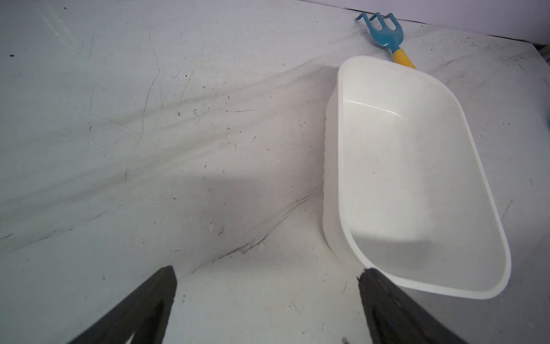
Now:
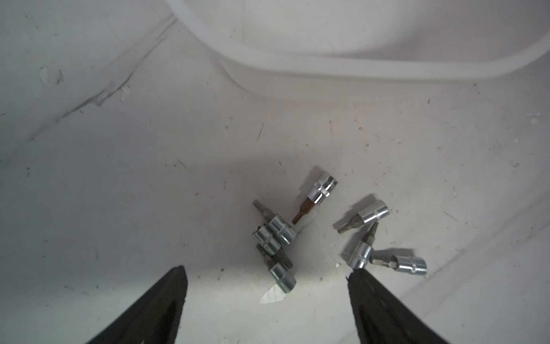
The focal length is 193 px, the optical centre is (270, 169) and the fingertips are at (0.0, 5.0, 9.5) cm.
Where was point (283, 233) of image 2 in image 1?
out of view
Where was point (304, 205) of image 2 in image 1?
out of view
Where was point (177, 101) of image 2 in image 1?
[293, 258]
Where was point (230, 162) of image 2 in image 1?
[326, 308]
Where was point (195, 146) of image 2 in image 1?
[303, 292]
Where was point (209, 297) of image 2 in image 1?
out of view
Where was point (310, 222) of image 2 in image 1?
out of view
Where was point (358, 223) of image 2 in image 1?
out of view
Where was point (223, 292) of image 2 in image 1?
out of view
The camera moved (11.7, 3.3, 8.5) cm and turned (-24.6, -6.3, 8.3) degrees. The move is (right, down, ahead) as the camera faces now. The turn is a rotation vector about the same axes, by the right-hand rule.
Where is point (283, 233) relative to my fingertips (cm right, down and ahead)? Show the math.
Match in image 1: out of view, so can't triangulate
Depth by eye ≈ 12.4 cm
Right of the camera ≈ 0.8 cm
Down from the camera ≈ 3.8 cm
From the fingertips = (right, down, depth) - fingertips = (0.8, 3.8, 12.4) - (0.0, 5.0, 9.5) = (0.8, -1.2, 2.9) cm
Would closing now pinch that exact spot? no
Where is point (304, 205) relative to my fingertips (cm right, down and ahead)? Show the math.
Match in image 1: out of view, so can't triangulate
Depth by eye ≈ 12.7 cm
Right of the camera ≈ 2.2 cm
Down from the camera ≈ 2.2 cm
From the fingertips = (right, down, depth) - fingertips = (2.2, 2.2, 12.7) - (0.0, 5.0, 9.5) = (2.2, -2.8, 3.2) cm
Would closing now pinch that exact spot? no
